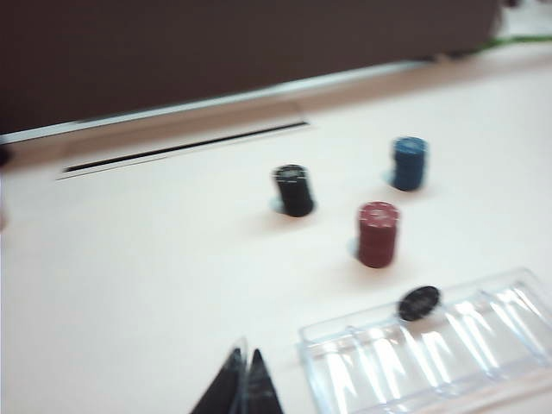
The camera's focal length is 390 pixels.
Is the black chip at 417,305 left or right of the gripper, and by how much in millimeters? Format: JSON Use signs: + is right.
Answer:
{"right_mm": 116}
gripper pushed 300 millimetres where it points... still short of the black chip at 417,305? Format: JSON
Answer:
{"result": false}
